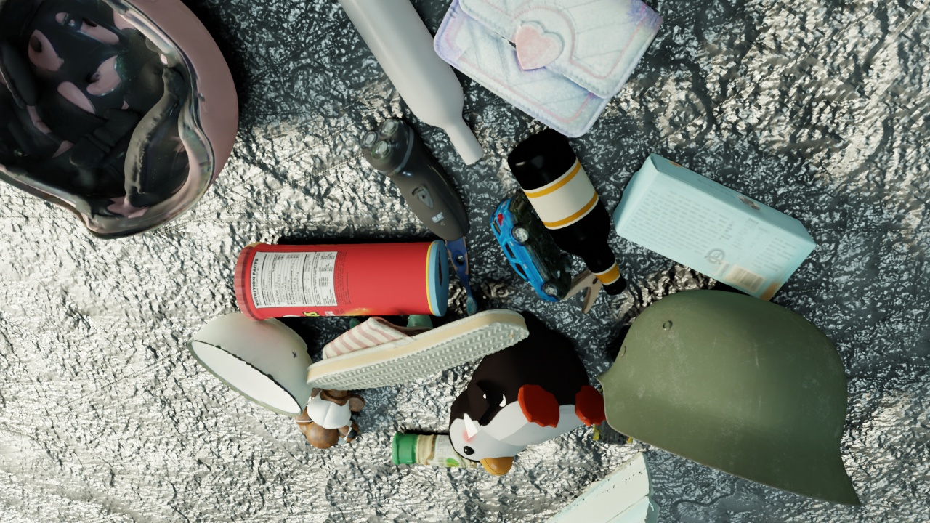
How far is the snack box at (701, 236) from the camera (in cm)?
64.3
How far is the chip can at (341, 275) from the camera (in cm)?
71.7
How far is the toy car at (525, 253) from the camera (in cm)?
68.5
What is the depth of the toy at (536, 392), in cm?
76.9
